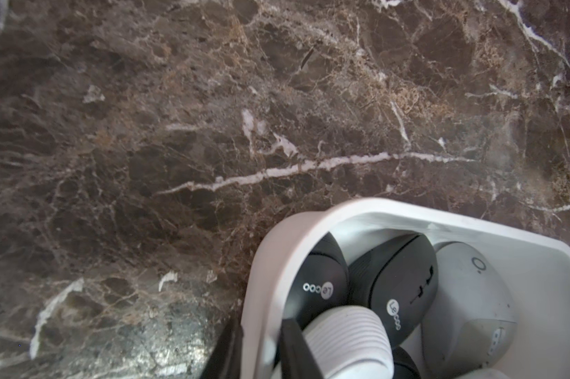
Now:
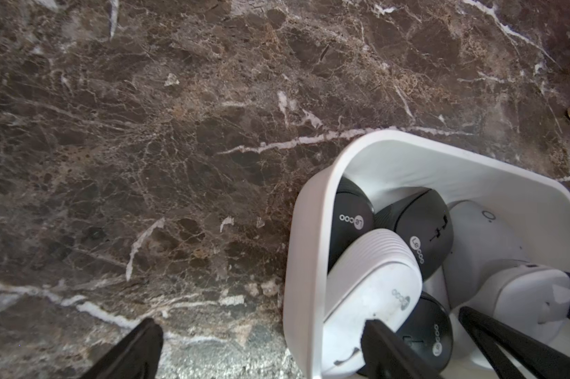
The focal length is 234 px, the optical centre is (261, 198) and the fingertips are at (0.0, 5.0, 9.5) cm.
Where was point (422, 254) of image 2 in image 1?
[399, 320]
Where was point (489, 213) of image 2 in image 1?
[479, 261]
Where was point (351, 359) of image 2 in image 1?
out of view
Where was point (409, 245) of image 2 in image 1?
[385, 315]
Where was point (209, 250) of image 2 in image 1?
[144, 313]
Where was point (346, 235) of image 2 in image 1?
[310, 306]
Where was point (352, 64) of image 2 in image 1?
[341, 73]
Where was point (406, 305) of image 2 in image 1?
out of view
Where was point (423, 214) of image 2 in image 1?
[406, 268]
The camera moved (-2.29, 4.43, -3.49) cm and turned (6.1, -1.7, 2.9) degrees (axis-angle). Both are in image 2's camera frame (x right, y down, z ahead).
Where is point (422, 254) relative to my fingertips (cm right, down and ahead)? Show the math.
Same point in image 1: (399, 320)
Lens distortion: small
Without the rotation = (399, 320) rotated by (-6.1, 1.7, -2.9) degrees = (425, 348)
Disparity in y = 348 - 254 = 94 px
Pixels from centre = 348 - 198 = 150 px
Depth = (focal length * move down - pixels from centre * move ahead) / disparity = (234 * 4.43 - 150 * (-3.49)) / 94 = (1036.62 - (-523.5)) / 94 = 1560.12 / 94 = 16.6 cm
Right of the camera ~ 11.4 cm
Down from the camera ~ 3.8 cm
From the fingertips = (right, down, depth) - fingertips = (11.4, 3.8, 16.6) - (0.0, 5.0, 9.5) = (11.4, -1.2, 7.1) cm
Between the fingers? no
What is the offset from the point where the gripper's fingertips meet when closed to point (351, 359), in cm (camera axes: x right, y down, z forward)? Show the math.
Same point in image 1: out of view, so can't triangulate
Estimated depth ~ 13.9 cm
Right of the camera ~ 5.3 cm
Down from the camera ~ 9.0 cm
From the fingertips = (right, down, depth) - fingertips = (5.3, 9.0, 13.9) - (0.0, 5.0, 9.5) = (5.3, 4.0, 4.4) cm
Between the fingers? no
